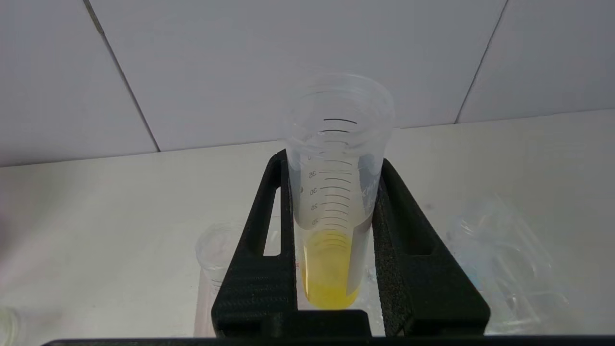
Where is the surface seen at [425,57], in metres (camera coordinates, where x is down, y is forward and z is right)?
(-0.129, 0.352, 0.139)

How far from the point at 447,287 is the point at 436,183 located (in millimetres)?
316

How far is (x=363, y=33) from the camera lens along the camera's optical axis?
32.3cm

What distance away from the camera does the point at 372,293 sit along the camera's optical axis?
26.8cm

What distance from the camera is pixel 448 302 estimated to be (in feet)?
0.213

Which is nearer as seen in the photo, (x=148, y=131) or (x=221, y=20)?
(x=221, y=20)

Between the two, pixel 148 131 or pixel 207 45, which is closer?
pixel 207 45

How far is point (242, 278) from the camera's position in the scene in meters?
0.072

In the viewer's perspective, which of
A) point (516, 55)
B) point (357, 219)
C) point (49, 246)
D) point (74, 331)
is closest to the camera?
point (357, 219)

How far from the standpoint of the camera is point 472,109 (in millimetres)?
417

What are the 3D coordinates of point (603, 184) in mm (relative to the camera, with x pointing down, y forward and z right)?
(16, 352, 343)

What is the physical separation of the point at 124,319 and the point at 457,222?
0.332 meters

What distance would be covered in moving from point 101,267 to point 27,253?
83 millimetres

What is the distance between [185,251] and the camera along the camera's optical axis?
0.312 meters

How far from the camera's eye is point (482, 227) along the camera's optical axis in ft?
1.047

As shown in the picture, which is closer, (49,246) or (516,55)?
(49,246)

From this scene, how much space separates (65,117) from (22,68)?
6.2 centimetres

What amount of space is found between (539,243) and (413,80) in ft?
0.716

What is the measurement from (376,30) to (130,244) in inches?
13.32

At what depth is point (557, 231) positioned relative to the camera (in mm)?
313

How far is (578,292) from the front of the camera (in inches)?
10.69

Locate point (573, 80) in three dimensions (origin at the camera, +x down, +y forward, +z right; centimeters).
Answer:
(-11.8, 40.2, 35.3)

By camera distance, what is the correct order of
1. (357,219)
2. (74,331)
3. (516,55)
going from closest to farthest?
(357,219)
(74,331)
(516,55)
